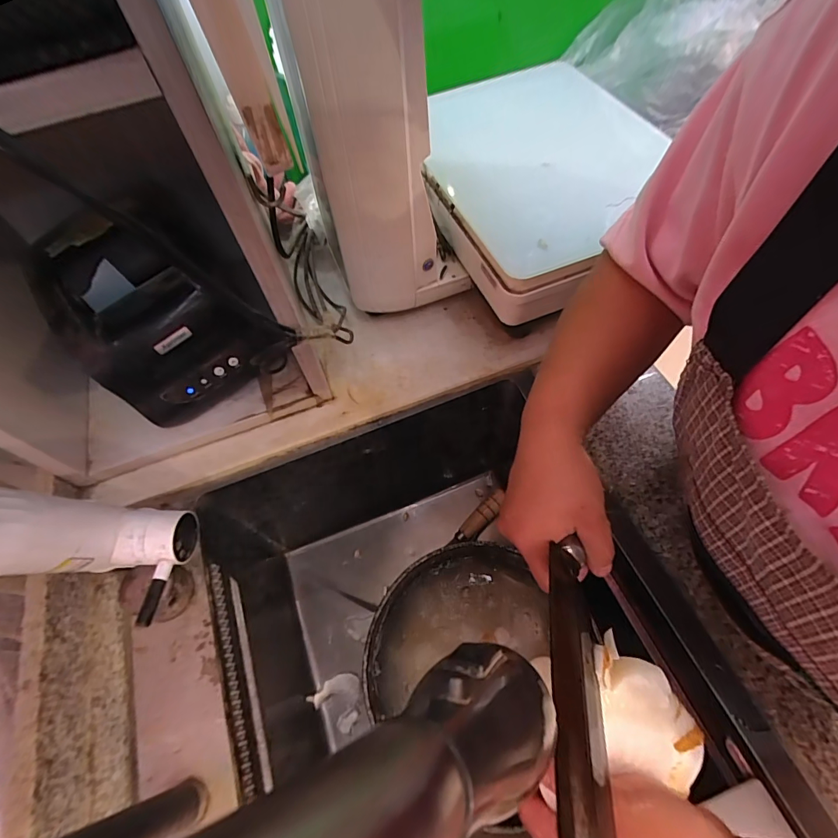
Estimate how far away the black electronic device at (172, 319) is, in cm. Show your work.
Edges: (30, 246), (235, 393)
Physical size ≈ 23.9 cm
Size in the image = √((235 - 30)² + (393 - 246)²) = 252 px
Focal length ≈ 430 px
Distance = focal length × physical size / size in the image = 430 × 23.9 / 252 = 40.8 cm
